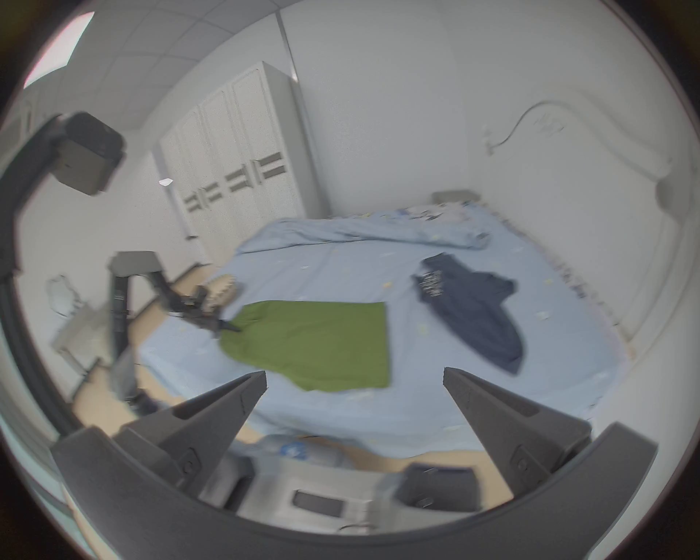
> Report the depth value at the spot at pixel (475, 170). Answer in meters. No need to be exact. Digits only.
1.38
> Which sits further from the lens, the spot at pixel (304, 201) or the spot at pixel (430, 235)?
spot at pixel (304, 201)
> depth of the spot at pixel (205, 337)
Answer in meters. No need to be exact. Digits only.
0.61
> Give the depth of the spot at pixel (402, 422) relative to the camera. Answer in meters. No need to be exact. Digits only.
0.31
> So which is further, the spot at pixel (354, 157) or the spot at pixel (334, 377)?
spot at pixel (354, 157)
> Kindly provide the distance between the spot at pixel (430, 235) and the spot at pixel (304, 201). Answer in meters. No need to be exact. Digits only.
1.23
